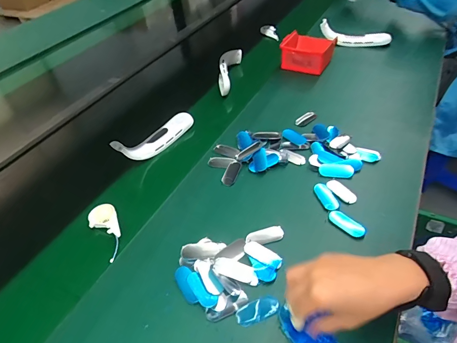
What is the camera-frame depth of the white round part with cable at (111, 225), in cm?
53.4
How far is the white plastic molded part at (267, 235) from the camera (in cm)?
49.5
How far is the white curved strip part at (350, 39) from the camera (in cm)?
93.3
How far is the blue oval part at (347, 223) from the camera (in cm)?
49.7
